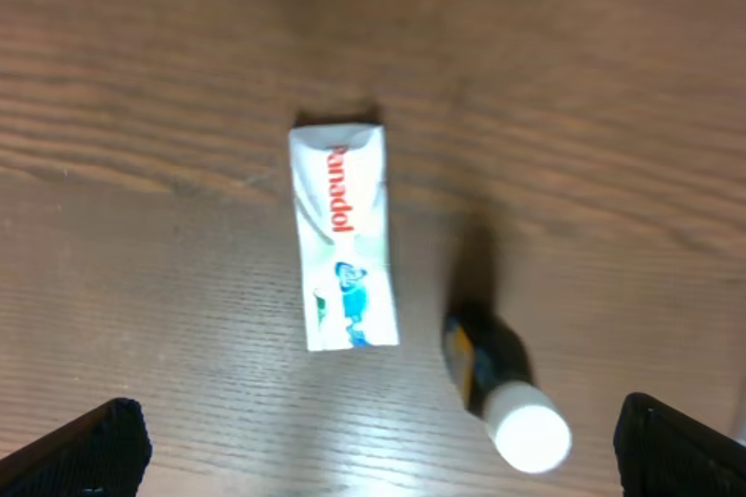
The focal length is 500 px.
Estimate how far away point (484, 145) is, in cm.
29.1
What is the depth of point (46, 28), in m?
0.267
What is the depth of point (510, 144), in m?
0.292
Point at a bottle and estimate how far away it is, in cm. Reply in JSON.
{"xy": [507, 403], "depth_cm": 20.9}
